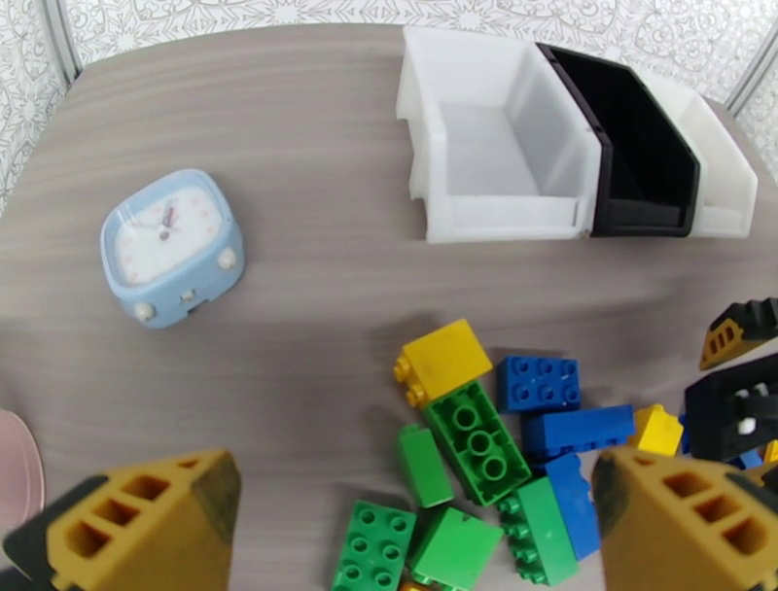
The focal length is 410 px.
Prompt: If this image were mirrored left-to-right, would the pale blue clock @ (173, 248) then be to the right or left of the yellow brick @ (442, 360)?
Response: right

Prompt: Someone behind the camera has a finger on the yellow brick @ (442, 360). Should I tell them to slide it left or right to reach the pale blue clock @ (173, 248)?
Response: left

